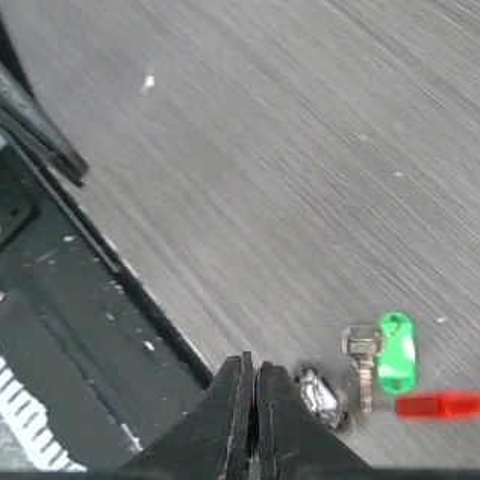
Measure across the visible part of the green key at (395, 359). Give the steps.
Actual size ≈ 4.8 cm
Endpoints: (395, 312), (395, 394)
Apparent size = 394 - 312 = 82 px
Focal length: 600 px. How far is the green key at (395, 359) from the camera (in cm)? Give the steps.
Depth = focal length × actual size / apparent size = 600 × 4.8 / 82 = 35.1 cm
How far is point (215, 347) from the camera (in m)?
0.384
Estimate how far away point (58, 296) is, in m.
0.422
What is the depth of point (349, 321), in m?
0.362
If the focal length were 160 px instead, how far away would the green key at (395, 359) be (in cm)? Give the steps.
Depth = focal length × actual size / apparent size = 160 × 4.8 / 82 = 9.4 cm
